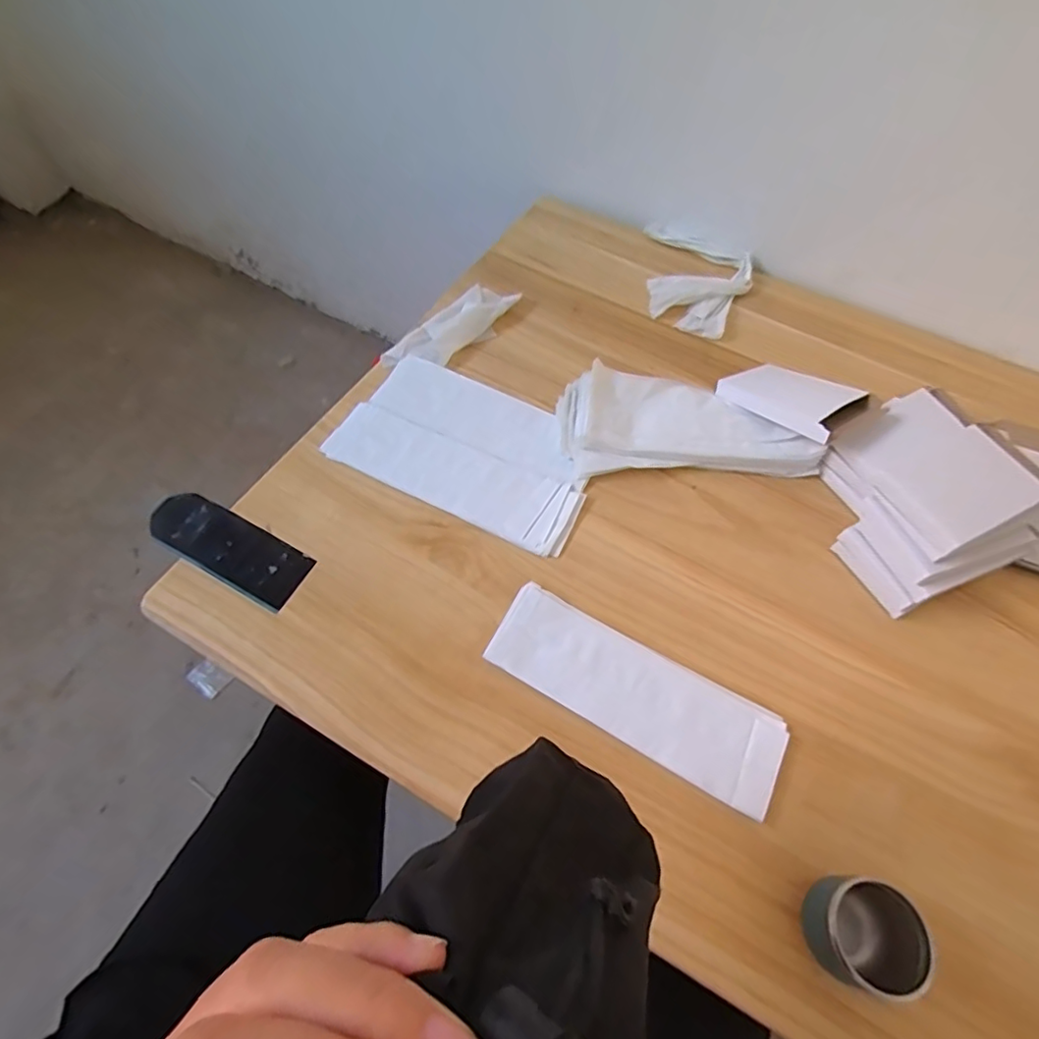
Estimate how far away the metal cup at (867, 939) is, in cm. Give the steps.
Edge pixels: (804, 939), (931, 939)
Actual size ≈ 8.6 cm
Size in pixels = 931 - 804 = 127 px
Focal length ≈ 560 px
Distance from the camera = focal length × actual size / size in pixels = 560 × 8.6 / 127 = 37.9 cm
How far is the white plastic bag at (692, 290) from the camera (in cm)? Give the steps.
Edge pixels: (700, 232), (700, 337)
Actual size ≈ 13.9 cm
Size in pixels = 337 - 232 = 105 px
Distance from the camera = focal length × actual size / size in pixels = 560 × 13.9 / 105 = 74.1 cm
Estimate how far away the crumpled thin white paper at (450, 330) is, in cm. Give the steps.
Edge pixels: (379, 361), (520, 294)
Actual size ≈ 18.9 cm
Size in pixels = √((520 - 379)² + (361 - 294)²) = 156 px
Distance from the camera = focal length × actual size / size in pixels = 560 × 18.9 / 156 = 67.8 cm
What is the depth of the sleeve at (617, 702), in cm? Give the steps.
Edge pixels: (502, 618), (778, 774)
Actual size ≈ 27.0 cm
Size in pixels = √((778 - 502)² + (774 - 618)²) = 317 px
Distance from the camera = focal length × actual size / size in pixels = 560 × 27.0 / 317 = 47.7 cm
